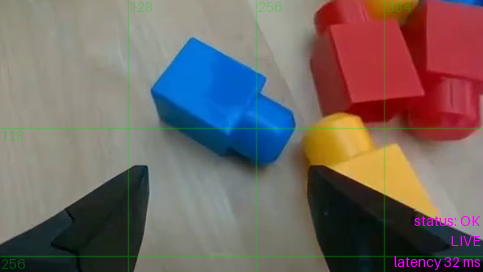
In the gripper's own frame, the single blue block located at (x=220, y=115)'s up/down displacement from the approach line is 0.6 centimeters up.
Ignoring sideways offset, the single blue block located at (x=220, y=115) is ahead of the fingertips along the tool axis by 3.9 centimeters.
